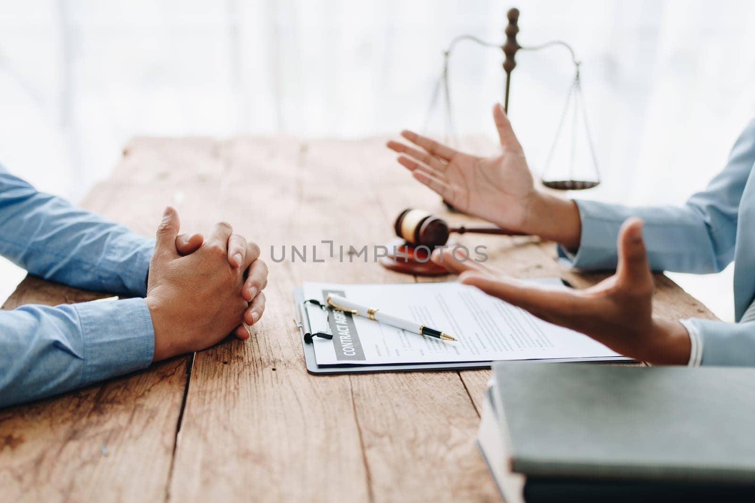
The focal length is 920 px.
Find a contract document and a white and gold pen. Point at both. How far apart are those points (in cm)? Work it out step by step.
Contract document: pixel (450, 317), depth ≈ 88.2 cm
White and gold pen: pixel (385, 318), depth ≈ 86.1 cm
Offset in the image plane ≈ 6.2 cm
Depth offset = 88.2 - 86.1 = 2.1 cm
Total distance = √(offset in the image plane² + depth offset²) = √(6.2² + 2.1²) = 6.5 cm
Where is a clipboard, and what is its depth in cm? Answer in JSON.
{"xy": [393, 366], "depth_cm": 79.3}
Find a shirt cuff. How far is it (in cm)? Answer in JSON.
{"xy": [115, 338], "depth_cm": 76.8}
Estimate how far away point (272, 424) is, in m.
0.717
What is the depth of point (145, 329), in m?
0.782
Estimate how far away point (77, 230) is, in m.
0.969
